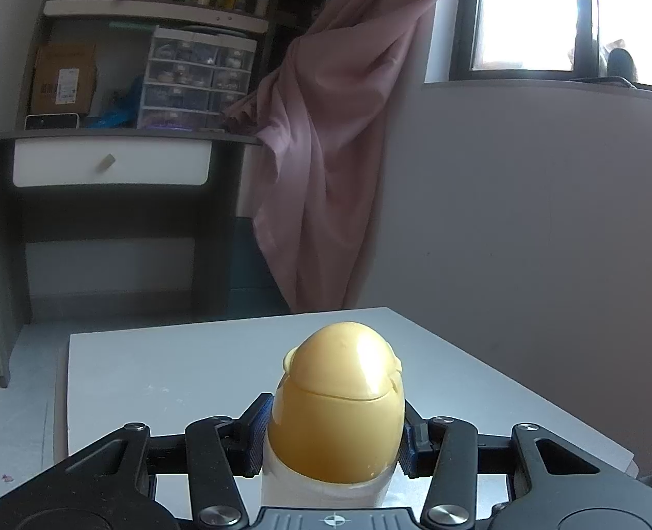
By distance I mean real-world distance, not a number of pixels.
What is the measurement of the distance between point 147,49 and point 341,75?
0.72m

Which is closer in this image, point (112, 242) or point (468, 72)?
point (468, 72)

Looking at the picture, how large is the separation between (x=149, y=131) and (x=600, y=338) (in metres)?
1.13

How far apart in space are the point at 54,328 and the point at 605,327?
5.512 ft

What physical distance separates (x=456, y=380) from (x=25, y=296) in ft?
4.96

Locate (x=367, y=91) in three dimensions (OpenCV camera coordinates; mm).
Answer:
(117, -512, 1059)

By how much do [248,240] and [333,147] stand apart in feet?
1.20

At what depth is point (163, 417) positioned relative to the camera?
0.24 meters

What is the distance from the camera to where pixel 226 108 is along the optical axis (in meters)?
1.24

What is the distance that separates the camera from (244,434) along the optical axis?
103mm

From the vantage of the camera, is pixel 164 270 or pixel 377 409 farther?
pixel 164 270

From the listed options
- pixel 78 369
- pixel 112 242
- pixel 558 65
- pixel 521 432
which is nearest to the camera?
pixel 521 432

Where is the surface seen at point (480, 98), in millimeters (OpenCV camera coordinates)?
(375, -425, 855)

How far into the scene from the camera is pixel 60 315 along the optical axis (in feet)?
4.24

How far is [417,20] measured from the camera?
1003mm

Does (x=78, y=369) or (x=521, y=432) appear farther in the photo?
(x=78, y=369)

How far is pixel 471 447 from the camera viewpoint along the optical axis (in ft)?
0.27

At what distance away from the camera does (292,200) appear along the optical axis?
109.5cm

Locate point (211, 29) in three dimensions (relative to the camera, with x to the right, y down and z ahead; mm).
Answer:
(-404, -844, 1158)

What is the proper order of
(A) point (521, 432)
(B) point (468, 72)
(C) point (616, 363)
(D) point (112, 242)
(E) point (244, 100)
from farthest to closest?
(D) point (112, 242) → (E) point (244, 100) → (B) point (468, 72) → (C) point (616, 363) → (A) point (521, 432)

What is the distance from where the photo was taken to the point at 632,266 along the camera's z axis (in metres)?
0.56

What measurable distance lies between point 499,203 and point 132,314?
1362mm

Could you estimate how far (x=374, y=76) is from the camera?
3.440ft
